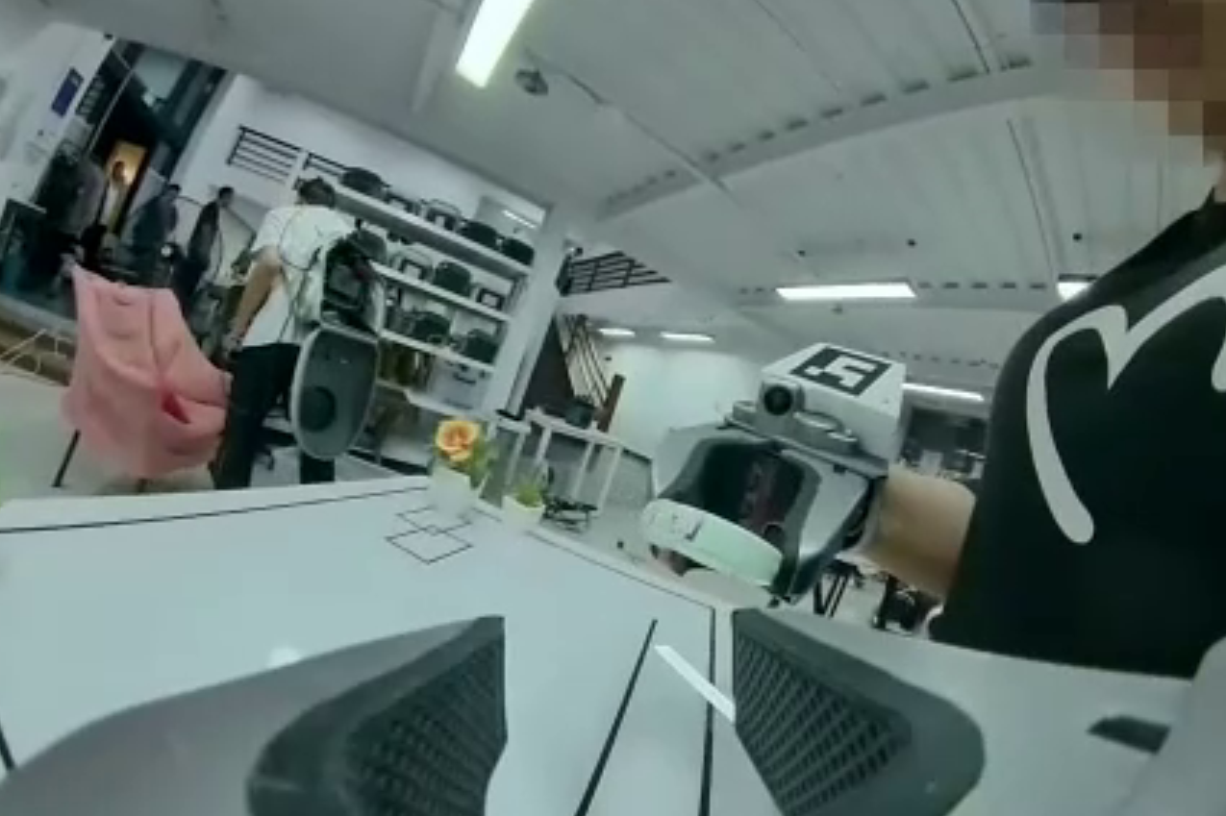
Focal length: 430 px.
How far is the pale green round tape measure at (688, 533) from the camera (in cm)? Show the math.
Real size ≈ 5.6 cm
Edges: (640, 515), (778, 567)
Size in pixels = √((778 - 640)² + (567 - 515)²) = 147 px
Depth = focal length · real size / size in pixels = 430 · 5.6 / 147 = 16.4 cm
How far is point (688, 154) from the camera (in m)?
2.92
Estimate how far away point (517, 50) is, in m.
2.26
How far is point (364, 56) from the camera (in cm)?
251.9
